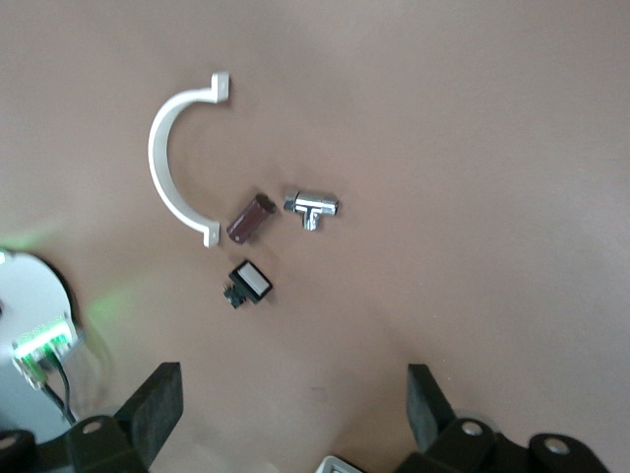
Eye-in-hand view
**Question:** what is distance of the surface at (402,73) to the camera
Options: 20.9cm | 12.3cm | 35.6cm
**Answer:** 35.6cm

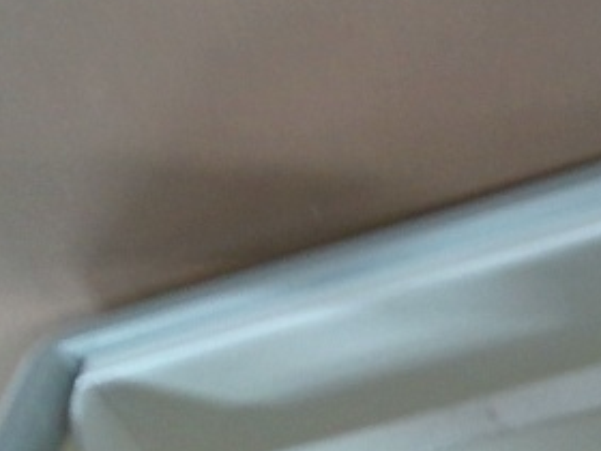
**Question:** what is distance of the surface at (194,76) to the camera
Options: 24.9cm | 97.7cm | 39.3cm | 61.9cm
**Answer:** 24.9cm

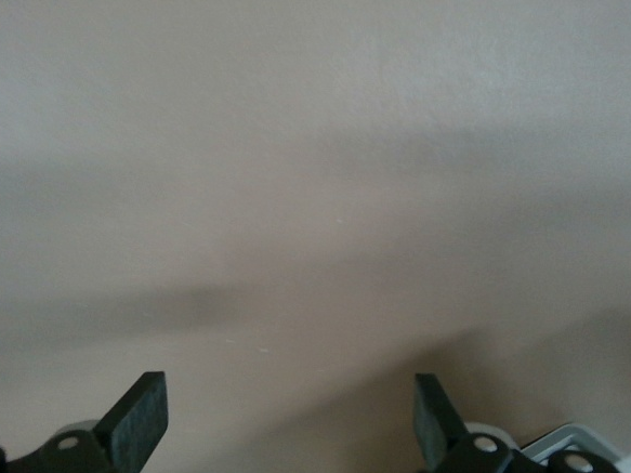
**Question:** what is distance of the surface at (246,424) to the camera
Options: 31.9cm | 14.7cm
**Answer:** 31.9cm

